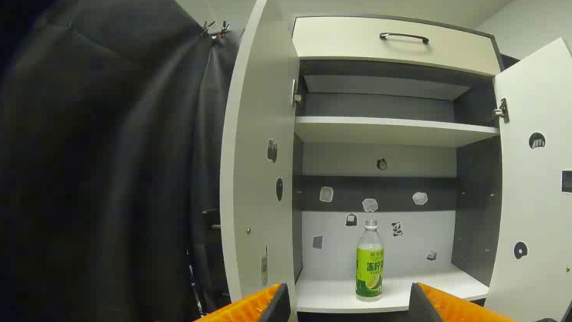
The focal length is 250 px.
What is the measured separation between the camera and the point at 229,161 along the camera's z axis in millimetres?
228

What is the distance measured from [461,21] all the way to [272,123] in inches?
89.76

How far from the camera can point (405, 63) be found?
44.9 centimetres

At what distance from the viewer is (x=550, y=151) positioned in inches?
8.87

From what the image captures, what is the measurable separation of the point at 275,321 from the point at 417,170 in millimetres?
666

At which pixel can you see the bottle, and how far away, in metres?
[370,259], 0.438 metres

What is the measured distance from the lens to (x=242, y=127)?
0.245 metres

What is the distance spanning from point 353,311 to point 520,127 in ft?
1.847

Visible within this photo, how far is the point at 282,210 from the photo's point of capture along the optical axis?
0.390 meters

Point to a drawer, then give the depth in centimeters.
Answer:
(396, 44), 44.6 centimeters

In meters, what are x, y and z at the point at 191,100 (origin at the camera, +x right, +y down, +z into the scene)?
(-0.357, -0.249, 0.844)

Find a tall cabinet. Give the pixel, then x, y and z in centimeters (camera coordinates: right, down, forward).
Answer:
[396, 167], at (31.6, 2.0, 66.0)

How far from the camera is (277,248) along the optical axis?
1.149ft

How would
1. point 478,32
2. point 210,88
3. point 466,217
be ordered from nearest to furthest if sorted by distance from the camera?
1. point 478,32
2. point 466,217
3. point 210,88

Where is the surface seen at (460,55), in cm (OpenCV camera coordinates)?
(37.1, -28.8, 41.1)

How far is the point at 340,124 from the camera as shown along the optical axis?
0.503 metres

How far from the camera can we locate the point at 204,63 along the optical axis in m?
0.896

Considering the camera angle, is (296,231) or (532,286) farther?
(296,231)

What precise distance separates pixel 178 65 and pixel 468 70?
86.2 cm

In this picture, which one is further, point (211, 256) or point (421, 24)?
point (211, 256)
